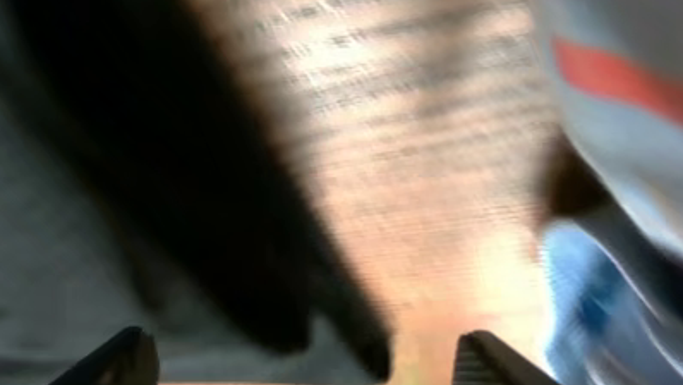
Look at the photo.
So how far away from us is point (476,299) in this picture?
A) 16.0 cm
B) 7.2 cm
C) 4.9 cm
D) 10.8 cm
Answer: A) 16.0 cm
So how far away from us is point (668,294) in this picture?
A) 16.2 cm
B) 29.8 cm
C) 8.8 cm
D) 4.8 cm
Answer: C) 8.8 cm
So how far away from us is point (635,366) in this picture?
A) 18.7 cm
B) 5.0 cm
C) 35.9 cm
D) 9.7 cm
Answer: D) 9.7 cm
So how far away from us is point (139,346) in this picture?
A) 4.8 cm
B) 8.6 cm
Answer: B) 8.6 cm
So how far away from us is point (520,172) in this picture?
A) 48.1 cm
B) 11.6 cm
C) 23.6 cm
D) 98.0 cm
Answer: B) 11.6 cm
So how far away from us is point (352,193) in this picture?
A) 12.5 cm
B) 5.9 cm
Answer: A) 12.5 cm
